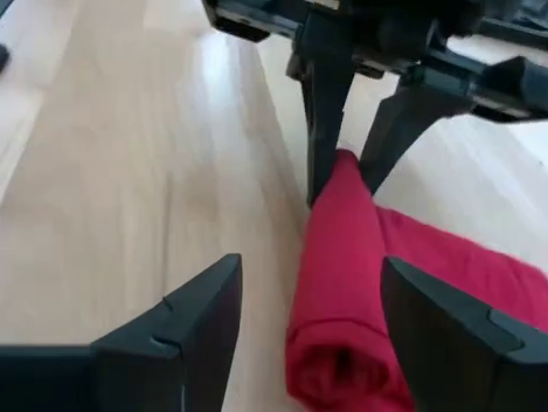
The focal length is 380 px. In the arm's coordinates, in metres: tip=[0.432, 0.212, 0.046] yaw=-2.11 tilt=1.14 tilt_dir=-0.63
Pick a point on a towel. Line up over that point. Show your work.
Towel: pixel (342, 372)
Going straight down, the gripper lands at: (291, 317)
Error right in the image ≈ 0.020 m
Error up in the image ≈ -0.015 m
Image right, in the arm's axes = (cos(yaw), sin(yaw)) = (cos(-2.11), sin(-2.11)) = (-0.513, -0.858)
Image up, in the arm's axes = (-sin(yaw), cos(yaw)) = (0.858, -0.513)
Move = error right · image right + error up · image up = 0.020 · (-0.513, -0.858) + (-0.015) · (0.858, -0.513) = (-0.023, -0.009) m
Goal = tip + move = (0.432, 0.212) + (-0.023, -0.009) = (0.409, 0.203) m
Length of the move = √((-0.023)² + (-0.009)²) = 0.025 m
Lined up before the move (within 0.02 m)? 0.025 ≥ 0.02, so no
